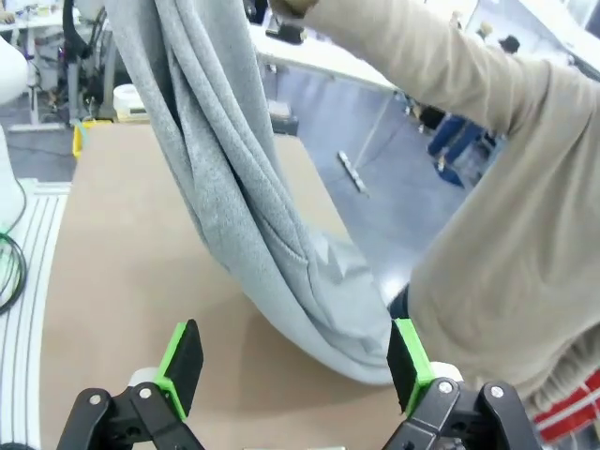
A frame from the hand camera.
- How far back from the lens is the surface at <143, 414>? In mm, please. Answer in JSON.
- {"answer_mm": 78}
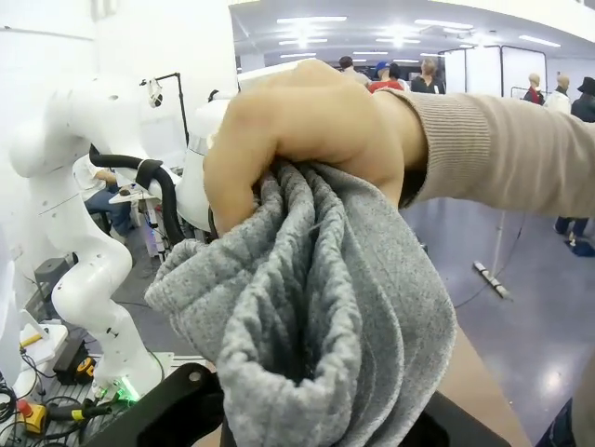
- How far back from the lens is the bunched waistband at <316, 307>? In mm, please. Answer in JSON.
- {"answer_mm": 85}
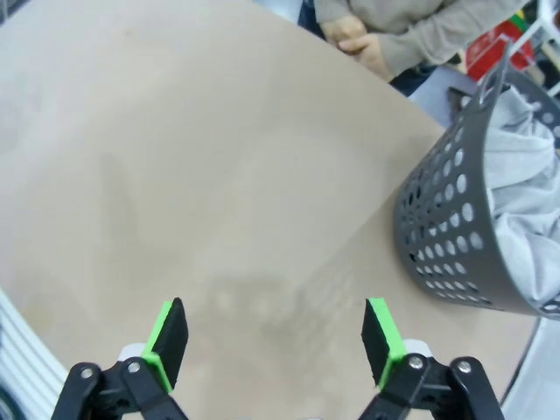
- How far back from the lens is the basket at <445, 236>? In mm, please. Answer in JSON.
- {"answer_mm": 252}
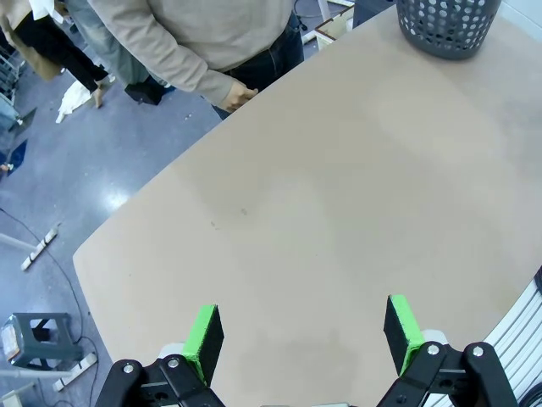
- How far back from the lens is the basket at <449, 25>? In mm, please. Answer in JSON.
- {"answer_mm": 408}
